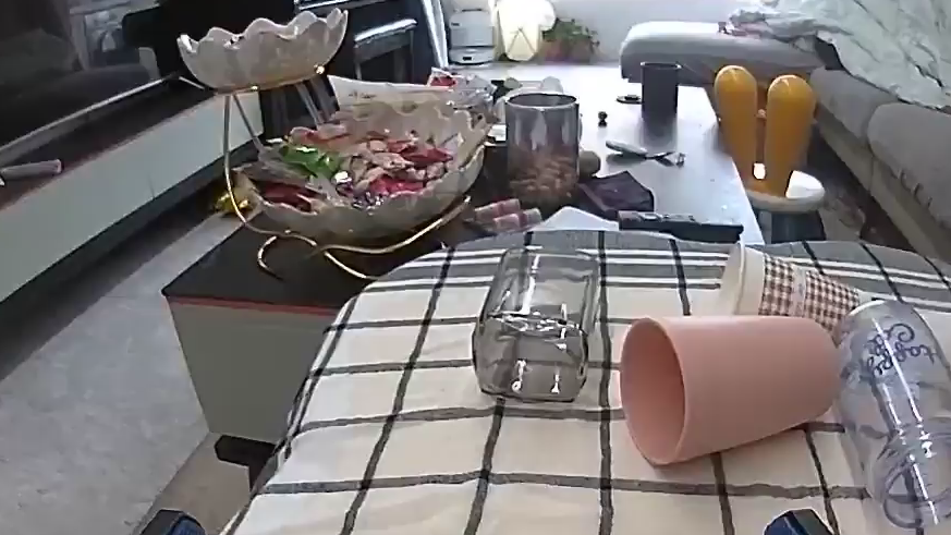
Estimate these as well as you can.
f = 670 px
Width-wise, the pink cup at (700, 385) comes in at 6.4cm.
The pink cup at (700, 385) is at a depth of 29.7cm.
